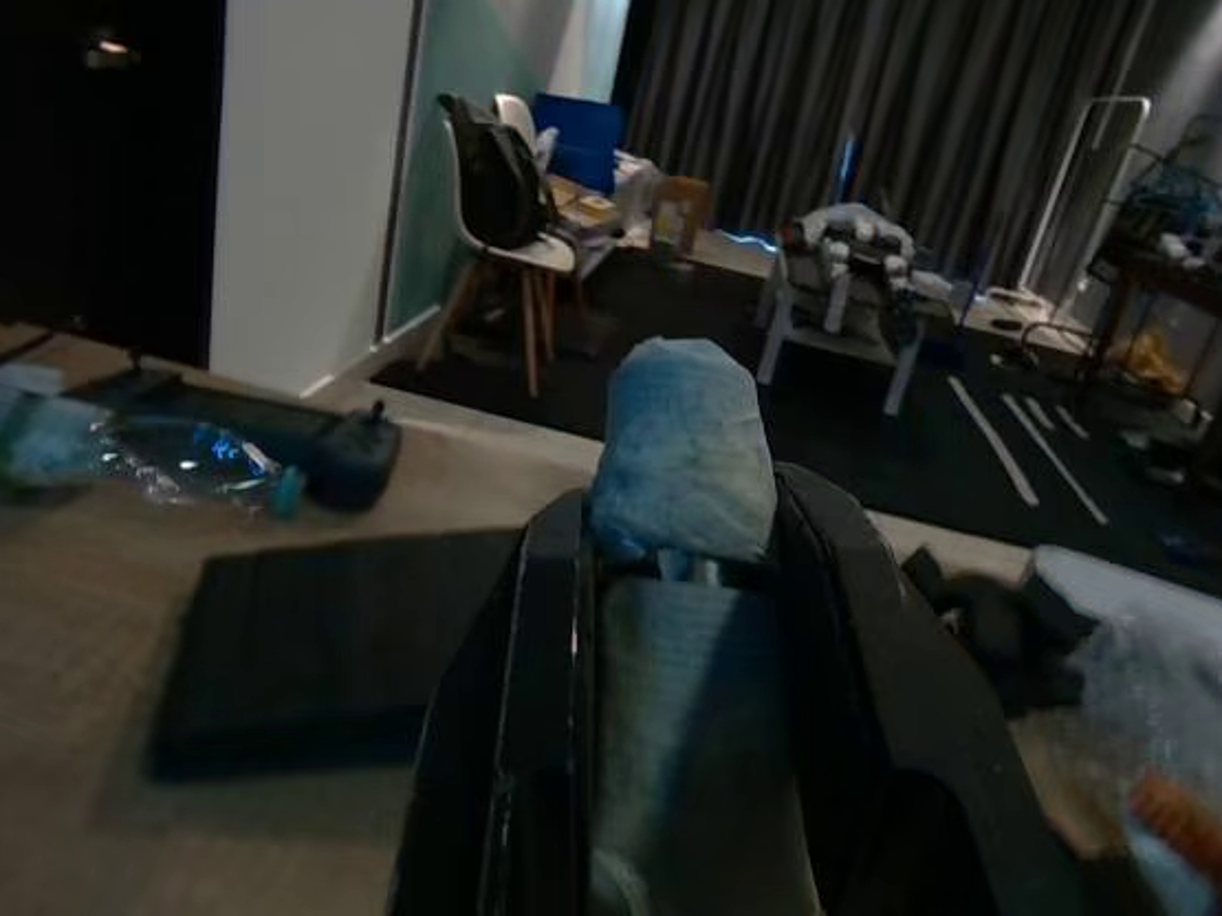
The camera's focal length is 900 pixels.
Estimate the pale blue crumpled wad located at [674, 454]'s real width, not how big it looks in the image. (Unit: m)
Approximately 0.019 m.
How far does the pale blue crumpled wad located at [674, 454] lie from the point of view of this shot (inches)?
The depth is 3.8 in.
